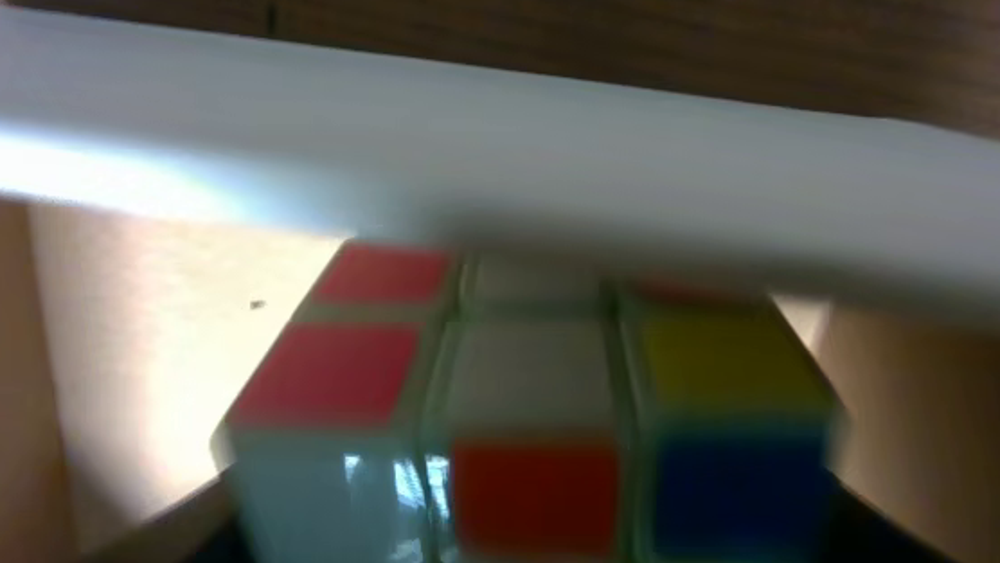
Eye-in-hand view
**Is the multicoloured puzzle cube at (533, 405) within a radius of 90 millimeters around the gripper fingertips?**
Yes

